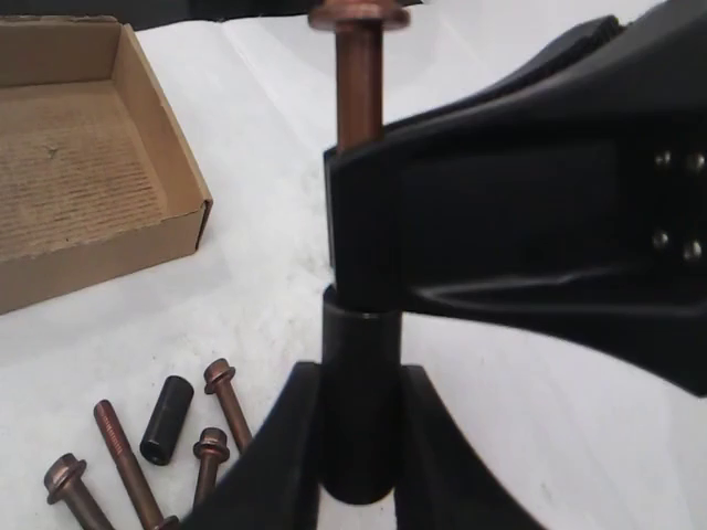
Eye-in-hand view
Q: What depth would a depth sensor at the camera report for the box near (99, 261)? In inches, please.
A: about 10.9 inches
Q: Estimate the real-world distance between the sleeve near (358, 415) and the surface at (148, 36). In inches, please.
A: about 16.8 inches
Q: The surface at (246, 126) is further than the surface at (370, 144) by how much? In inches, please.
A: about 13.0 inches
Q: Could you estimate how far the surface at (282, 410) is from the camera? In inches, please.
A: about 3.8 inches
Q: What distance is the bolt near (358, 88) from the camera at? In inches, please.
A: about 3.9 inches
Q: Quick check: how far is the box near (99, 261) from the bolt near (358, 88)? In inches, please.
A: about 8.7 inches
